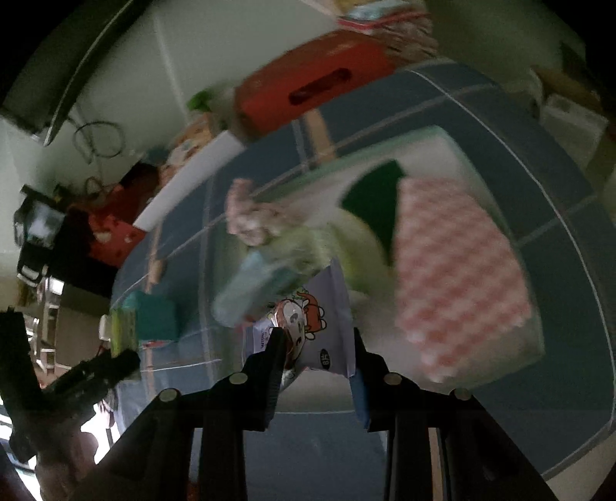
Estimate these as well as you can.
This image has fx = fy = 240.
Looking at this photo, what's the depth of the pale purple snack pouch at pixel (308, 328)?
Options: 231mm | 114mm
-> 114mm
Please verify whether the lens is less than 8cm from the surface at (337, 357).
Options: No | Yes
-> No
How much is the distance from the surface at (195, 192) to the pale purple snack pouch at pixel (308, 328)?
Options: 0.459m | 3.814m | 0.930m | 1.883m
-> 0.459m
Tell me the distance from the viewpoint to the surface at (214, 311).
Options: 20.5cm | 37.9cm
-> 20.5cm
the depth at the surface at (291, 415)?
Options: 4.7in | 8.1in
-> 8.1in
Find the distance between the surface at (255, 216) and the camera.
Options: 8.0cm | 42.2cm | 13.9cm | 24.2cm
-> 24.2cm
